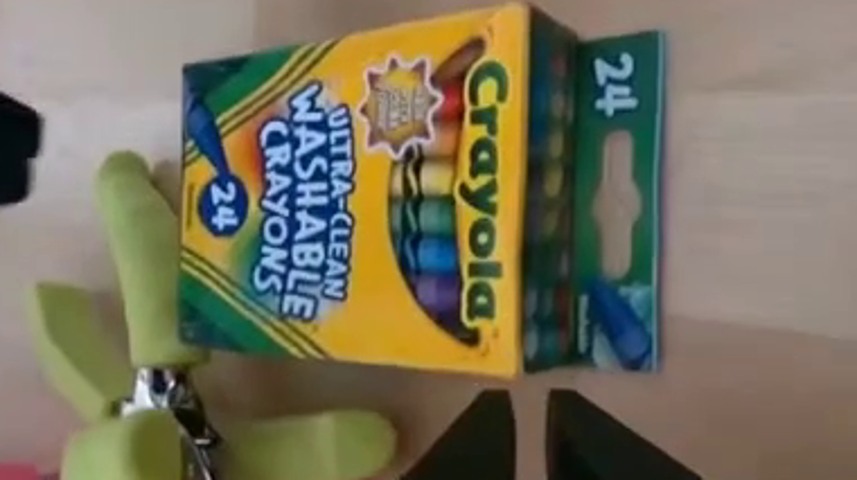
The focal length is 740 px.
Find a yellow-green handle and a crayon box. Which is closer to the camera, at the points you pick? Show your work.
Yellow-green handle: at (140, 224), depth ≈ 21.4 cm
Crayon box: at (395, 176), depth ≈ 15.6 cm
Compare the depths: 15.6 < 21.4
Closer to the camera: crayon box
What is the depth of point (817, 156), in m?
0.14
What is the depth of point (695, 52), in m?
0.15
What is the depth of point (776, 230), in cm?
14.2
